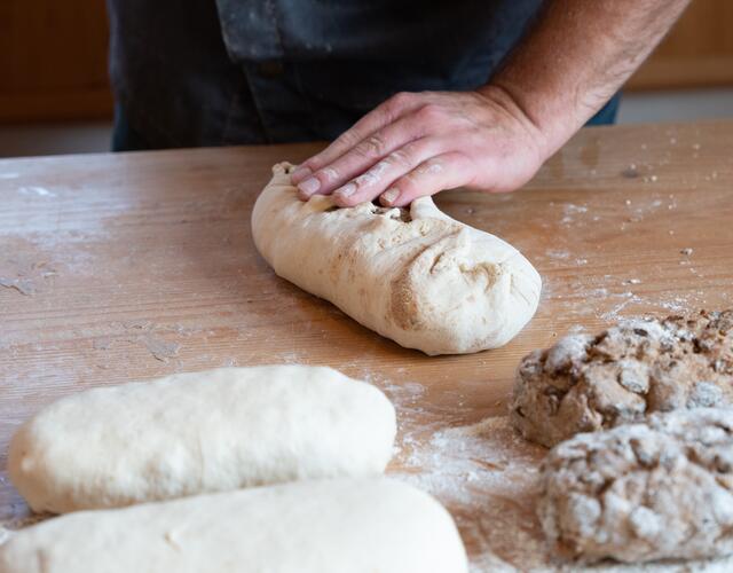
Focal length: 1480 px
Give the 3D distance separating pixel (404, 102) and pixel (662, 256). Report lengths in m.
0.3 m
How far does the camera sit from the pale dough loaf at (201, 438)? Report lengths in m.
1.0 m
Which has the larger distance to the camera, pixel (430, 292) or pixel (404, 102)?
pixel (404, 102)
How far away does pixel (662, 256) sit from the point where this was shot? Report lengths in m.
1.3 m
Tell me how far it is between pixel (406, 198) and the pale dough loaf at (201, 438). Report lengths in m.
0.3 m
Quick one: depth of pixel (406, 198)? Report lengths in m.
1.3 m
